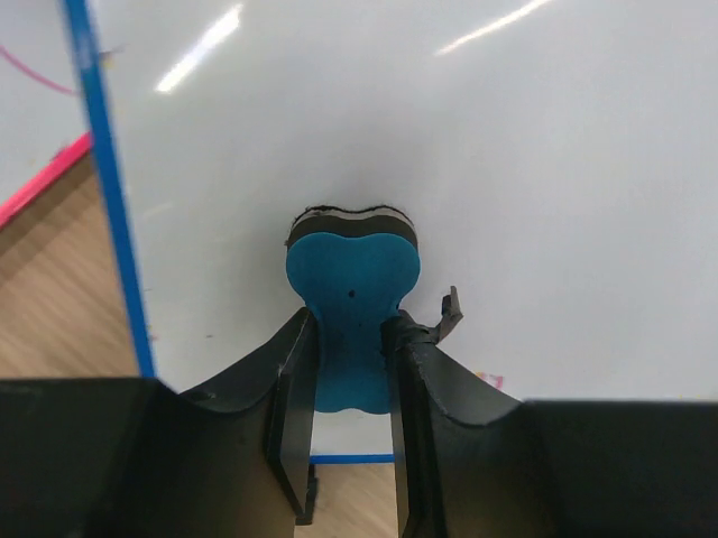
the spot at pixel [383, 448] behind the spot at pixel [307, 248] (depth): 8.9 cm
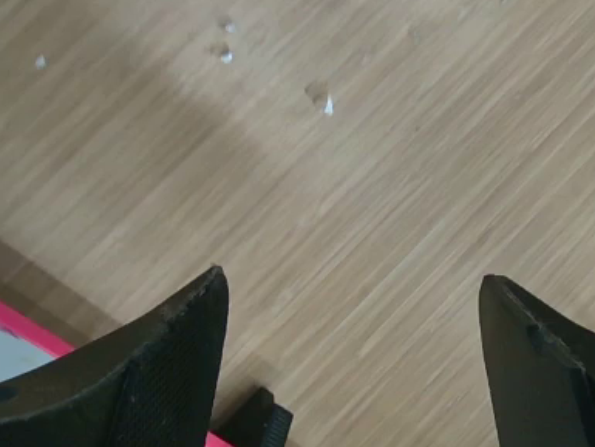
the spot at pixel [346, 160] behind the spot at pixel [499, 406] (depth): 13.0 cm
